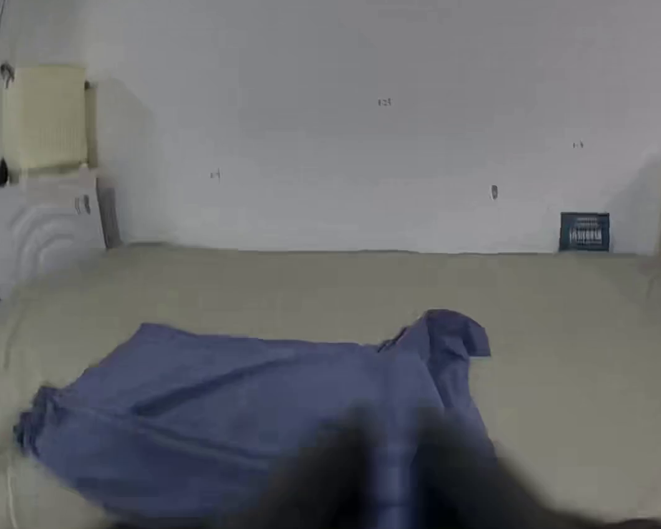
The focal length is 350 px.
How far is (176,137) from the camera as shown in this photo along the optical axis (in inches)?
49.80

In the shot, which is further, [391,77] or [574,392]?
[391,77]

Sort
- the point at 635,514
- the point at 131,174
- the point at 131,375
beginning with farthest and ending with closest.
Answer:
the point at 131,174 > the point at 131,375 > the point at 635,514

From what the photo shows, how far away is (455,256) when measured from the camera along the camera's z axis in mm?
973

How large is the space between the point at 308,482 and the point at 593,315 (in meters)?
0.656

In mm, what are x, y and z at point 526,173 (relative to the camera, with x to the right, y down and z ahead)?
(585, -277, 930)

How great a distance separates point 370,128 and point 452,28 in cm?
40.8

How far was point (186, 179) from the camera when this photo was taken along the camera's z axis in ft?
4.270

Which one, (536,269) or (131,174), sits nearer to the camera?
(536,269)

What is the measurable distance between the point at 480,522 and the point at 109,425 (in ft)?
1.537

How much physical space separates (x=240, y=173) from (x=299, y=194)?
241 millimetres

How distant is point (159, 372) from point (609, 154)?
126.1cm

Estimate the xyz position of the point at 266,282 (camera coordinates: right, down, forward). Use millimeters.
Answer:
(-158, 44, 871)

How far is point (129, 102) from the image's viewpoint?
4.258 ft

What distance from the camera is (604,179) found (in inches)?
33.41

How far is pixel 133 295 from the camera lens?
0.809 meters

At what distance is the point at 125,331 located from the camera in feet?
2.046

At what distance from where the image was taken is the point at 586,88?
787 millimetres

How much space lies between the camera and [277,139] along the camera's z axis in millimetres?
1140

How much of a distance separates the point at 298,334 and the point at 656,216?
1162 millimetres

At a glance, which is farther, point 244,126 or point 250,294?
point 244,126

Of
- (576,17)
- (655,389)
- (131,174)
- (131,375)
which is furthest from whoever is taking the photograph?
(131,174)

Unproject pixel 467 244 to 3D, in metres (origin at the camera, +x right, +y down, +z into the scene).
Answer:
(0.426, -0.062, 1.049)
